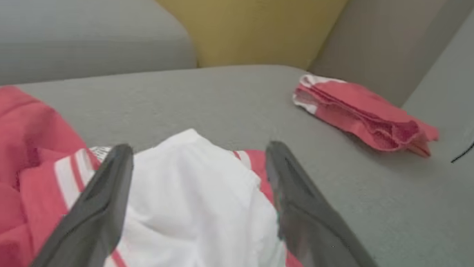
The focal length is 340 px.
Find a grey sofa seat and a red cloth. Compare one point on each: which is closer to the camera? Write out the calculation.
Grey sofa seat: pixel (462, 255), depth ≈ 30.9 cm
Red cloth: pixel (343, 103), depth ≈ 40.7 cm
Compare the depths: 30.9 < 40.7
Closer: grey sofa seat
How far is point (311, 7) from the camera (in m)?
0.699
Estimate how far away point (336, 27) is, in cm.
81.5
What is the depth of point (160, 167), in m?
0.180
